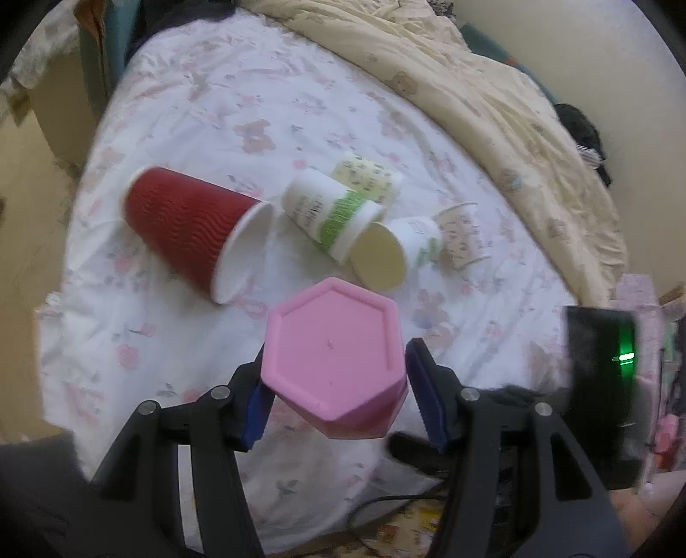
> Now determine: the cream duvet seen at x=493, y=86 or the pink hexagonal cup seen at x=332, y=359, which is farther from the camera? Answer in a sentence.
Measured from the camera, the farther of the cream duvet seen at x=493, y=86 and the pink hexagonal cup seen at x=332, y=359 is the cream duvet.
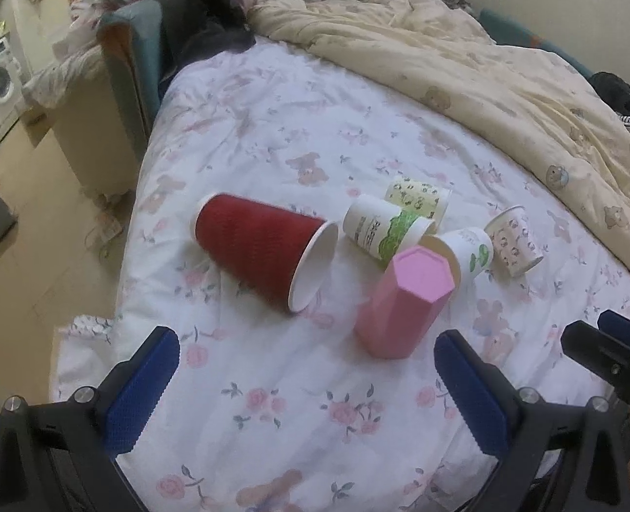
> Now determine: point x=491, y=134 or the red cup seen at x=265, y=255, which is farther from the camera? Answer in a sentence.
Measured from the camera, the farther of point x=491, y=134 and the red cup seen at x=265, y=255 is point x=491, y=134.
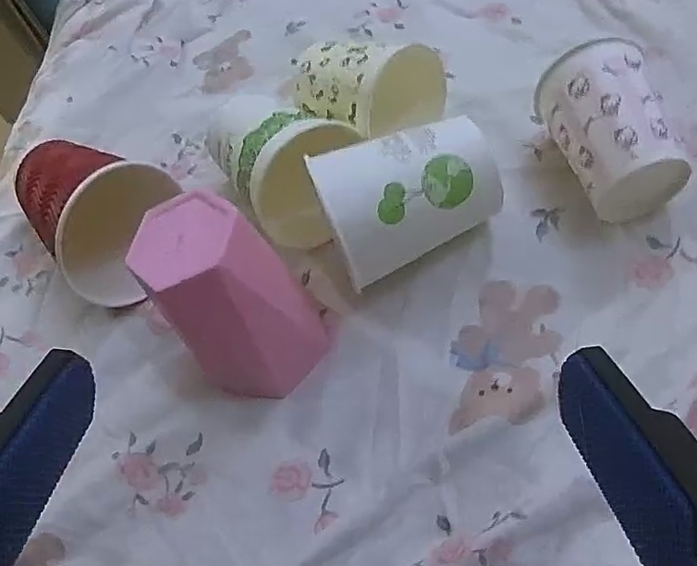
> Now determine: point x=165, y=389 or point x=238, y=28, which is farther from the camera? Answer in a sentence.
Measured from the camera, the farther of point x=165, y=389 and point x=238, y=28 is point x=238, y=28.
